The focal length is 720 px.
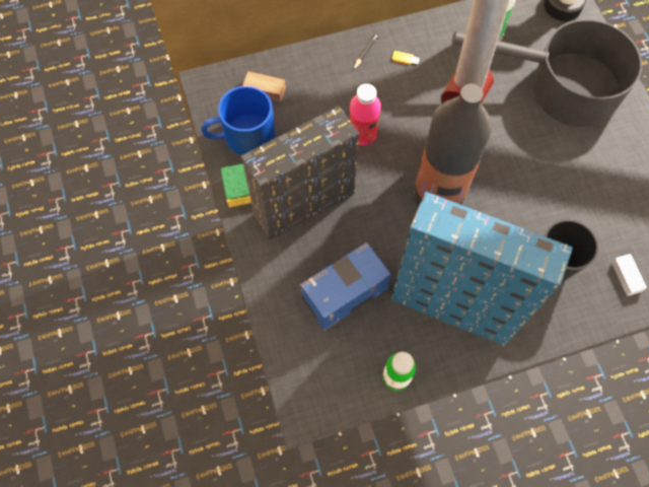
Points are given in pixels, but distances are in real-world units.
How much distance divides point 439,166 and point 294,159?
22.1 centimetres

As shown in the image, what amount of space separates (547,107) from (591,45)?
15.7cm

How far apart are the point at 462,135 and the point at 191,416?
133.6 centimetres

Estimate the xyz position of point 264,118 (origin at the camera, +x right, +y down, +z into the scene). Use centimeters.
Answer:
(-11.0, -22.9, 131.2)

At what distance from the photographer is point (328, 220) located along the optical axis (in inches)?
48.71

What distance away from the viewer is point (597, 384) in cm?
206.4

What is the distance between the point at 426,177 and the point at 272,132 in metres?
0.297

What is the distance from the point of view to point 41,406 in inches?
80.51

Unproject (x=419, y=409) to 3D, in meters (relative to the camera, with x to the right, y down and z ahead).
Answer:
(0.270, 0.472, 2.038)

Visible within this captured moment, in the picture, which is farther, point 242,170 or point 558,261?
point 242,170

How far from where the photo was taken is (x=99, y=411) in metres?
2.039

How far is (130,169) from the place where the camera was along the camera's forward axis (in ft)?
7.658

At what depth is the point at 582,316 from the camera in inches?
46.09

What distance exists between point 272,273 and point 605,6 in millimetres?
2001

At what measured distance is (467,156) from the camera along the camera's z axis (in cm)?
104.3

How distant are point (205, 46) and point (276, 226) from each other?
1.575 feet

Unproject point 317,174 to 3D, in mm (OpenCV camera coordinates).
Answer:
(-10, -107, 1108)

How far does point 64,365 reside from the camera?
208.9 cm

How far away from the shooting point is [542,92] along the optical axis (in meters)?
1.300
